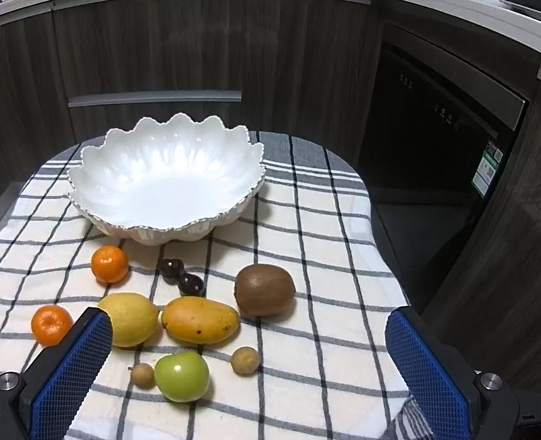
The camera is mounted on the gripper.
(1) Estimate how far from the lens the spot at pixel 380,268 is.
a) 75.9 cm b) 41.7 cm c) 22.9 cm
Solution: b
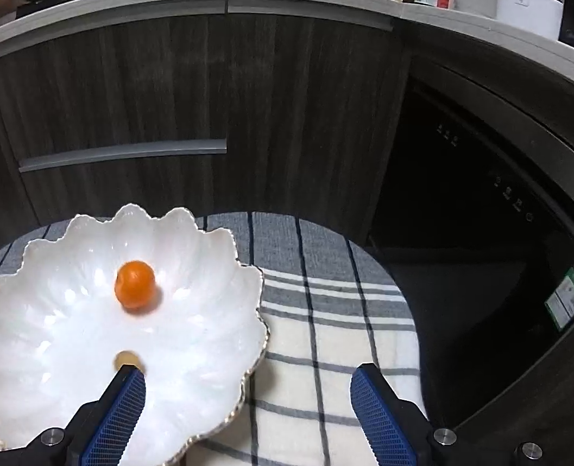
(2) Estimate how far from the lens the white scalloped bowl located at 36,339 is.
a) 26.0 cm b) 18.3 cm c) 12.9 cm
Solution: a
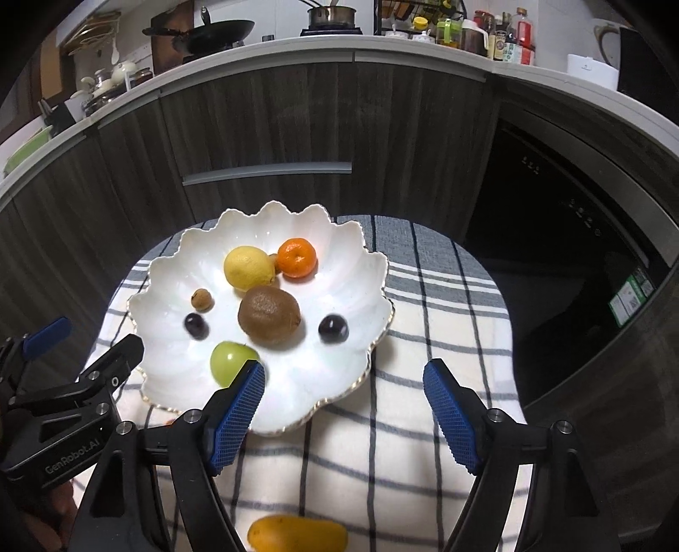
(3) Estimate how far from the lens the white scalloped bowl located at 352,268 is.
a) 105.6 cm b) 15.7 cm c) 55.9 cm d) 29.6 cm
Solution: d
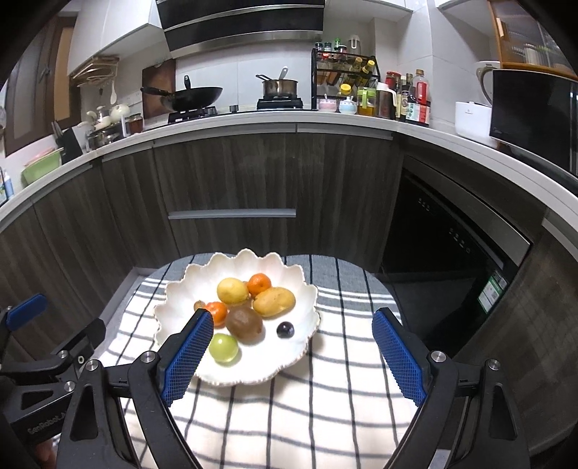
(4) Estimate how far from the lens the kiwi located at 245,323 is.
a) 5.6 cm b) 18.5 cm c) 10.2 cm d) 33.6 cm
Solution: d
